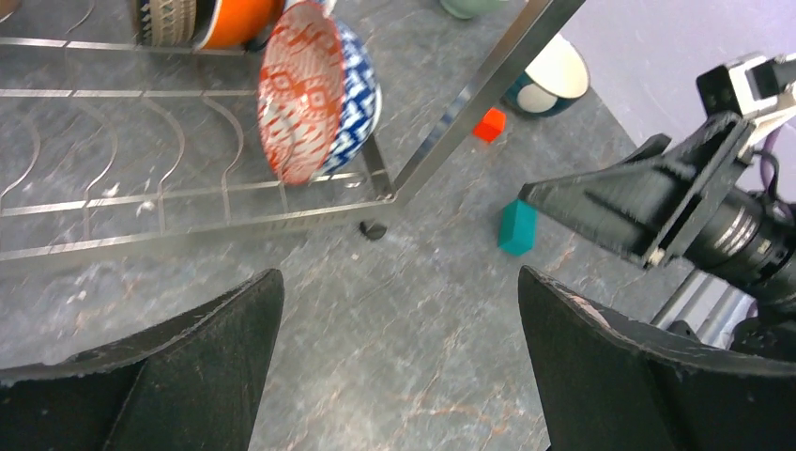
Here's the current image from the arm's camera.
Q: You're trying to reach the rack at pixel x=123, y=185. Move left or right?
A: left
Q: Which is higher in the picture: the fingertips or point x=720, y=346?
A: the fingertips
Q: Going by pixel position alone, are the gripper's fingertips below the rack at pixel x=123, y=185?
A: yes
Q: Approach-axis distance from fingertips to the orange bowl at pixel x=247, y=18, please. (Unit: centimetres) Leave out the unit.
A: 21.3
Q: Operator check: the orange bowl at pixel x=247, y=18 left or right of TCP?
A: left
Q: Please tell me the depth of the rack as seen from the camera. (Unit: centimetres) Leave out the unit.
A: 29.3
